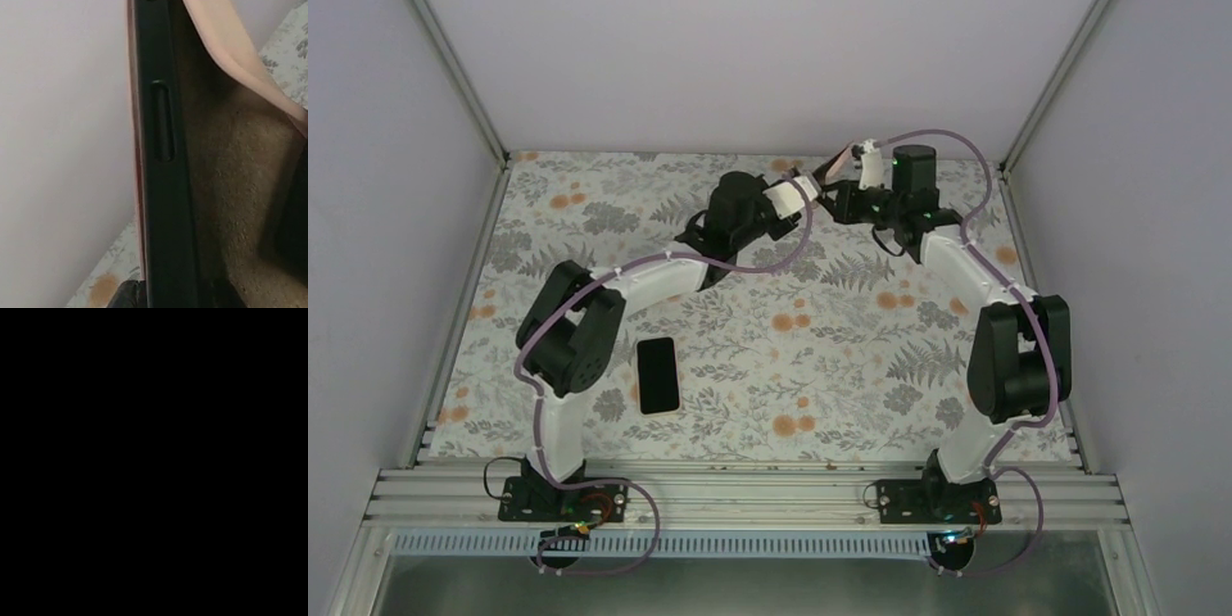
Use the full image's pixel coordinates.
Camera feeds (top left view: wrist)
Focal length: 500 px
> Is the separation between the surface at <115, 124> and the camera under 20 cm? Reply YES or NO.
NO
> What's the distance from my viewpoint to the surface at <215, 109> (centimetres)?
9.2 cm
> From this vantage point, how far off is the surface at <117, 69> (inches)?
17.1 in
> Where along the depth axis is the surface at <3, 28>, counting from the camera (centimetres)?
36.2 cm
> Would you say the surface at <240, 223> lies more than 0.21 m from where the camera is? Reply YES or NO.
NO
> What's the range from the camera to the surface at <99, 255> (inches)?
18.0 in
